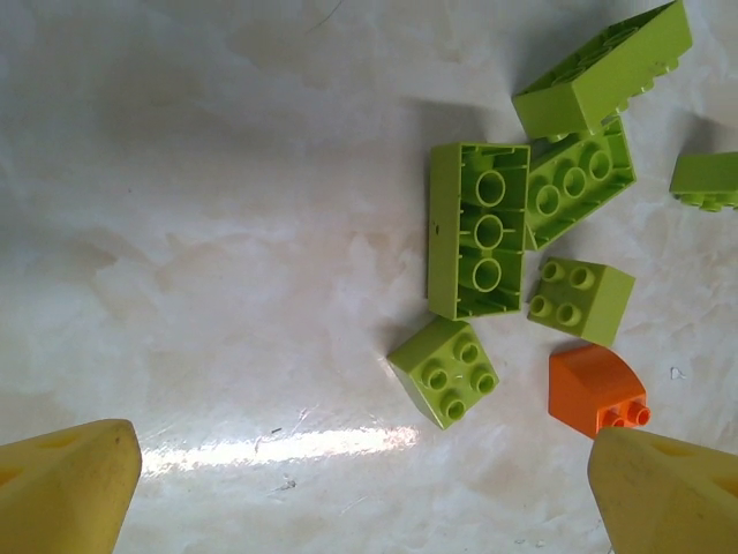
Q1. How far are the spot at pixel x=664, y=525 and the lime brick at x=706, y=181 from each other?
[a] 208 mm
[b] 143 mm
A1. a

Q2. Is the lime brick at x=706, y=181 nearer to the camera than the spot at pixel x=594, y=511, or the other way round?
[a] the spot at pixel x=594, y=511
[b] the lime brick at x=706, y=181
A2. b

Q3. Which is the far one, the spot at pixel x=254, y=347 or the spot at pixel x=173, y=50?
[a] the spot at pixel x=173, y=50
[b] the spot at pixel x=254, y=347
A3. b

